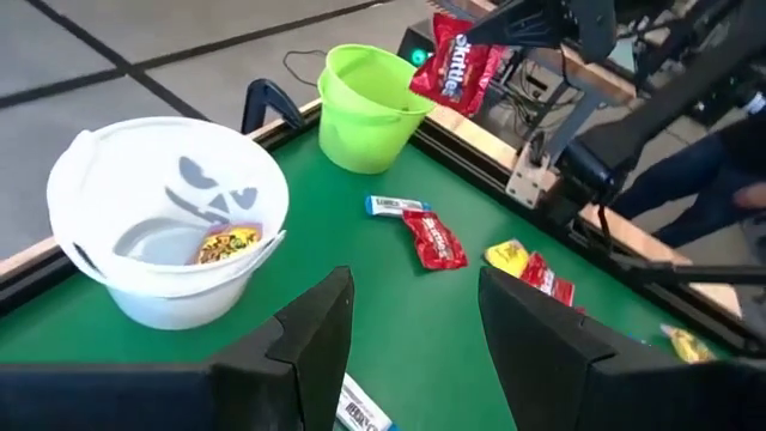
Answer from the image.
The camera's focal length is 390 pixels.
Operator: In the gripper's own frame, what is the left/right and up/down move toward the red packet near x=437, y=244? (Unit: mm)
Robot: 52 millimeters right; 137 millimeters down.
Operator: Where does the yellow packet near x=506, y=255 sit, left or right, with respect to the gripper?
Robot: Right.
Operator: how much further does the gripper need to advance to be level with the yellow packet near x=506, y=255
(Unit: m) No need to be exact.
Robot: ~0.37 meters.
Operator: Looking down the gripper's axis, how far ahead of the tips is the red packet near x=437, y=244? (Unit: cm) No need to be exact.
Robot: ~34 centimeters.
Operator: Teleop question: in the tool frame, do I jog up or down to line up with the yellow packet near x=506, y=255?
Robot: Down.
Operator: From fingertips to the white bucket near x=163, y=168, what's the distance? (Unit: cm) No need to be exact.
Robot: ~31 centimeters.
